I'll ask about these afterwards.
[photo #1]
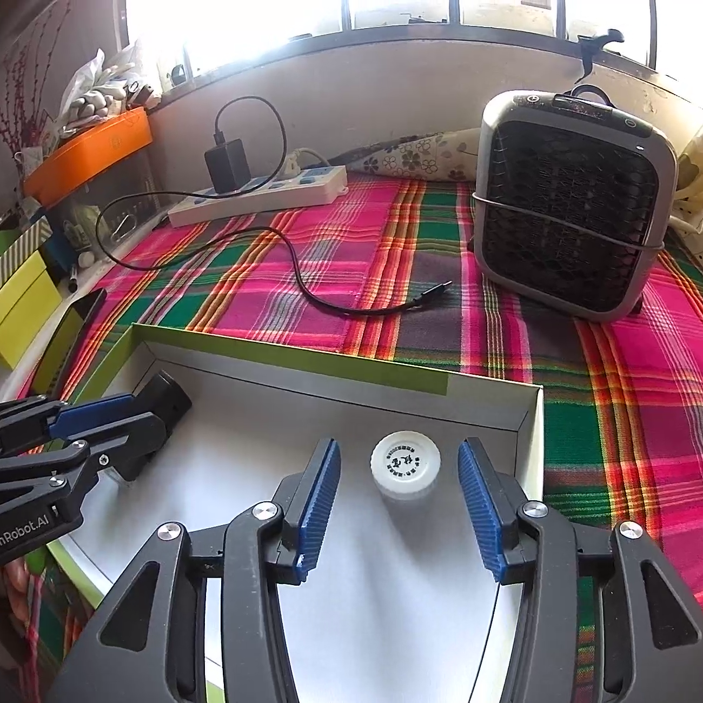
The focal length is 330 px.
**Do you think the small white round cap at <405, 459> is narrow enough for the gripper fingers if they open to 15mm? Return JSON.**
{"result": false}

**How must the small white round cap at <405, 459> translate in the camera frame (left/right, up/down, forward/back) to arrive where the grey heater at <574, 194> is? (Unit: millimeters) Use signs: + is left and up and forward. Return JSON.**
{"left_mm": -90, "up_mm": 125, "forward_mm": 18}

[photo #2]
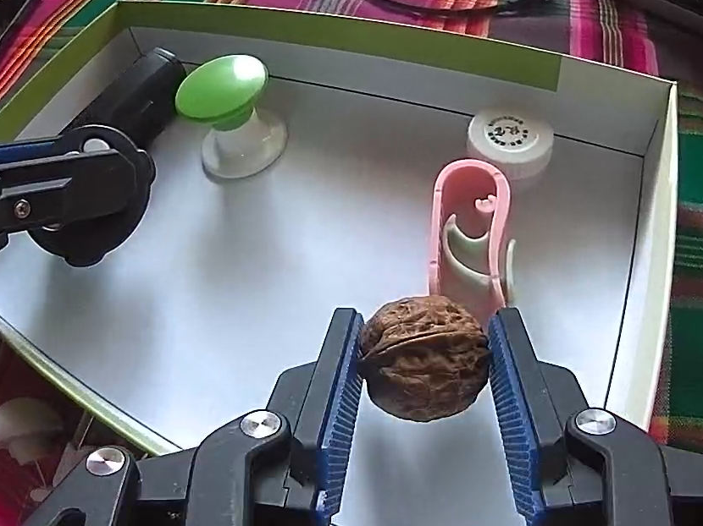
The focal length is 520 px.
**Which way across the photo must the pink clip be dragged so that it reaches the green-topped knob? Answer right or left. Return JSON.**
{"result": "left"}

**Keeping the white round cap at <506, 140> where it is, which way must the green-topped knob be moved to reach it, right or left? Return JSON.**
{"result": "right"}

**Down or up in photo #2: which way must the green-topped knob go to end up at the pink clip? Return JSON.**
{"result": "down"}

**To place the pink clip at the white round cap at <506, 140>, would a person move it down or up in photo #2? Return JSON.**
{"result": "up"}

